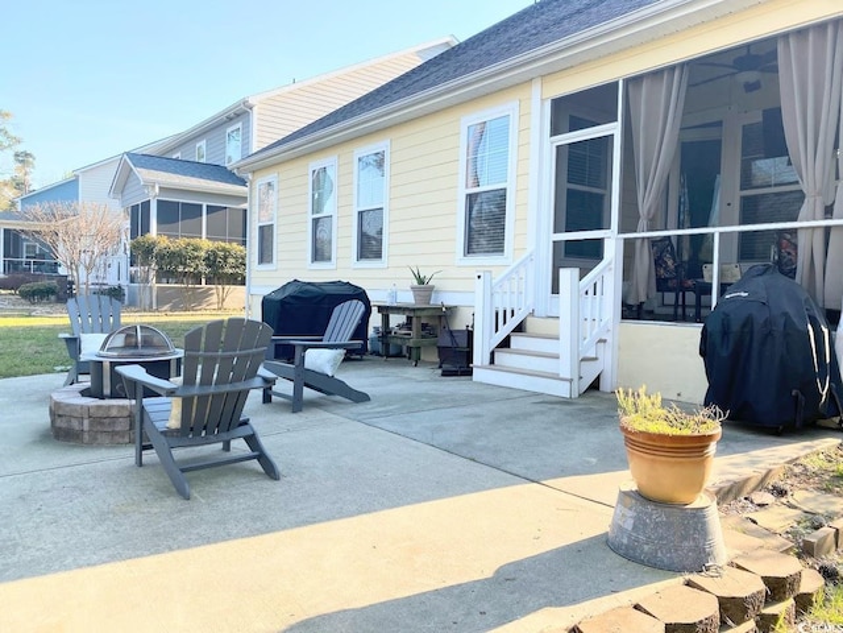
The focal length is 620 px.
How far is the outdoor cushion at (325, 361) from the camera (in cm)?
512.1
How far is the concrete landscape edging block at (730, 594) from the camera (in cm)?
202.0
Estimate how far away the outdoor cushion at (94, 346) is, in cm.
551.2
